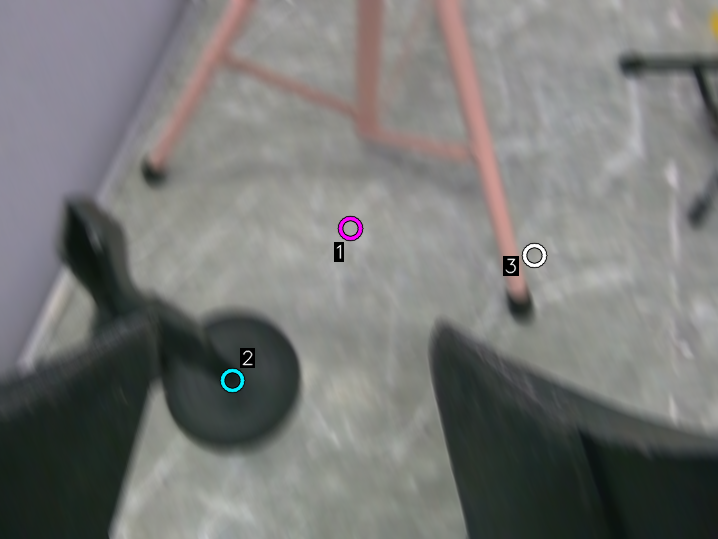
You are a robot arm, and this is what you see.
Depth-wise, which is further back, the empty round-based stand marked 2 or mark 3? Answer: mark 3
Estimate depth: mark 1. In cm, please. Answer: 43.9
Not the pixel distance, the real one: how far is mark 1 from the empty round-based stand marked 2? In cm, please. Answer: 16.8
